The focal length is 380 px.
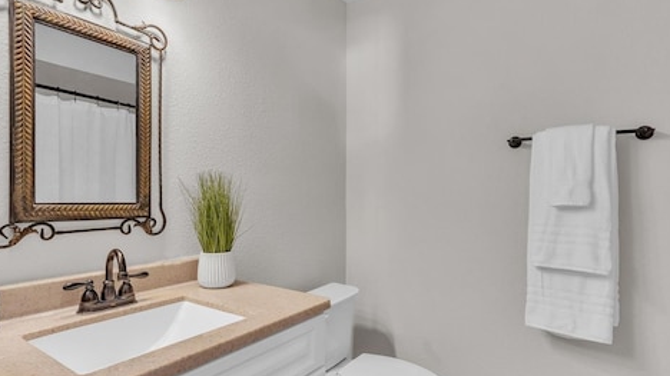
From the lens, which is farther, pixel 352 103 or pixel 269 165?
pixel 352 103

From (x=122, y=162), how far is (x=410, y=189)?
140 cm

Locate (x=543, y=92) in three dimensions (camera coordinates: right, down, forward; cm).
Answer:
(92, -43, 177)

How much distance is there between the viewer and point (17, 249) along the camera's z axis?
0.96 meters

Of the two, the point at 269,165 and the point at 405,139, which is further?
the point at 405,139

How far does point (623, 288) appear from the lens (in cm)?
159

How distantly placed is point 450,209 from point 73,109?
5.39 feet

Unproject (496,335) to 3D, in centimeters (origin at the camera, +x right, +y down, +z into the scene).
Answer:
(75, 69, 184)

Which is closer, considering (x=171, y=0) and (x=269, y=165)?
(x=171, y=0)

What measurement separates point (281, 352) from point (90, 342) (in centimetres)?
50

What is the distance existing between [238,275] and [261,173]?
46cm

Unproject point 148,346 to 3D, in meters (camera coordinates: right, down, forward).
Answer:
(-0.54, 0.46, 1.07)

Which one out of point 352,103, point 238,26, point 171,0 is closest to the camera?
point 171,0

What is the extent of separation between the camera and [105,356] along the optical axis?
0.96 m

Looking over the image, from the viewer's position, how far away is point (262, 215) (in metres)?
1.71

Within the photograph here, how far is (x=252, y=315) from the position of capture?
102 centimetres

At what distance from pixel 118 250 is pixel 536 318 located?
1.63 m

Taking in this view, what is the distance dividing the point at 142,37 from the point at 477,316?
6.09 feet

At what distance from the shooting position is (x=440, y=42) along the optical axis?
2007mm

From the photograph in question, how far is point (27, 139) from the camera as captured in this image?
97 centimetres

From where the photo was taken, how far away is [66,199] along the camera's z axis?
1.06 m

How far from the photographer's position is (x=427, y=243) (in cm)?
202

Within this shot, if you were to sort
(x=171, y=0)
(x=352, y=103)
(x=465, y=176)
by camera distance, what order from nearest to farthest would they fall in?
1. (x=171, y=0)
2. (x=465, y=176)
3. (x=352, y=103)
